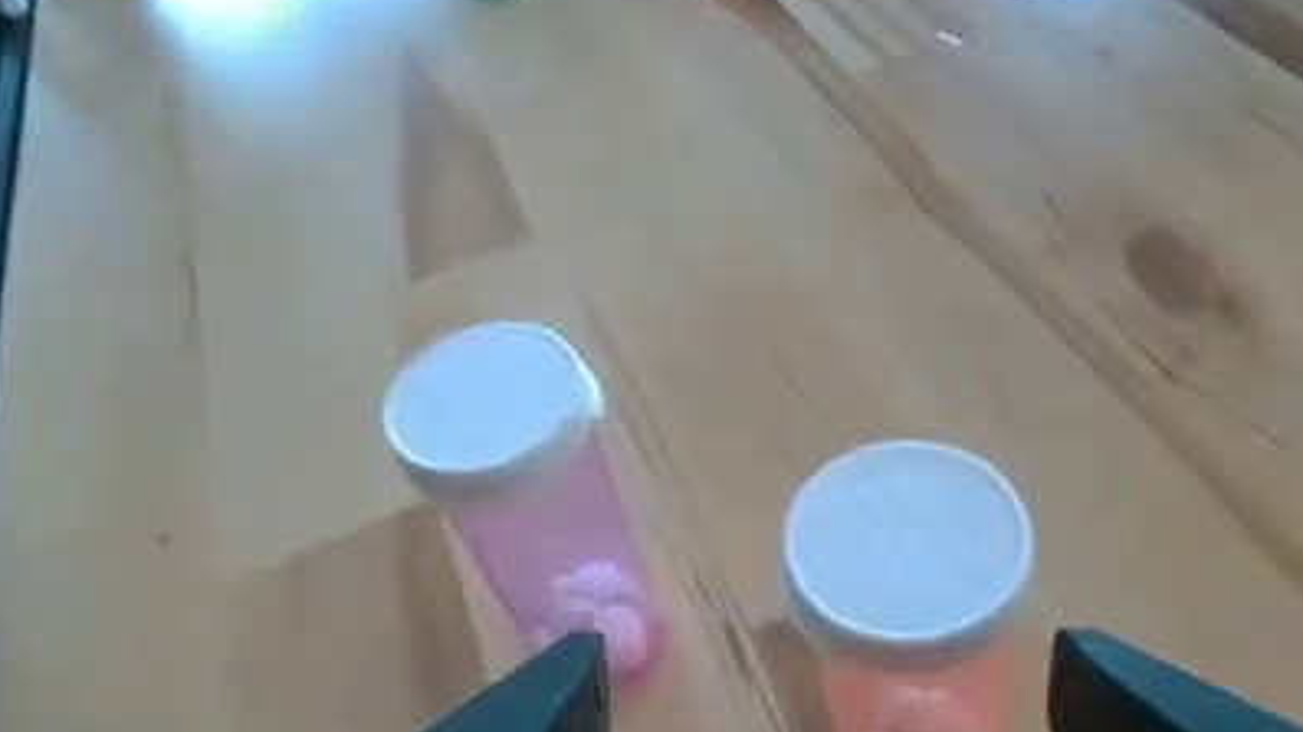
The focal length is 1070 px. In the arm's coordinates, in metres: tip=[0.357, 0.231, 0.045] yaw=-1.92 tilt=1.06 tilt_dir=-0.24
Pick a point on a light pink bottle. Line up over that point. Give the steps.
Light pink bottle: at (497, 392)
Spot straight below the gripper: (848, 671)
Offset right in the image ≈ -0.041 m
Offset up in the image ≈ 0.040 m
Image right, in the arm's axes = (cos(yaw), sin(yaw)) = (cos(-1.92), sin(-1.92)) = (-0.342, -0.940)
Image up, in the arm's axes = (-sin(yaw), cos(yaw)) = (0.940, -0.342)
Move = offset right × image right + offset up × image up = -0.041 × (-0.342, -0.940) + 0.040 × (0.940, -0.342) = (0.052, 0.025) m
New position = tip + move = (0.357, 0.231) + (0.052, 0.025) = (0.409, 0.256) m
Distance to move = √(0.052² + 0.025²) = 0.058 m
Lined up before moving (within 0.02 m)? 0.058 ≥ 0.02, so no
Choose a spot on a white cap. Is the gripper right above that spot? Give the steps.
White cap: at (904, 523)
Spot straight below the gripper: (848, 671)
Offset right in the image ≈ 0.007 m
Offset up in the image ≈ 0.015 m
Image right, in the arm's axes = (cos(yaw), sin(yaw)) = (cos(-1.92), sin(-1.92)) = (-0.342, -0.940)
Image up, in the arm's axes = (-sin(yaw), cos(yaw)) = (0.940, -0.342)
Move = offset right × image right + offset up × image up = 0.007 × (-0.342, -0.940) + 0.015 × (0.940, -0.342) = (0.012, -0.012) m
New position = tip + move = (0.357, 0.231) + (0.012, -0.012) = (0.369, 0.219) m
Distance to move = √(0.012² + (-0.012)²) = 0.017 m
Lined up (within 0.02 m)? 0.017 < 0.02, so yes
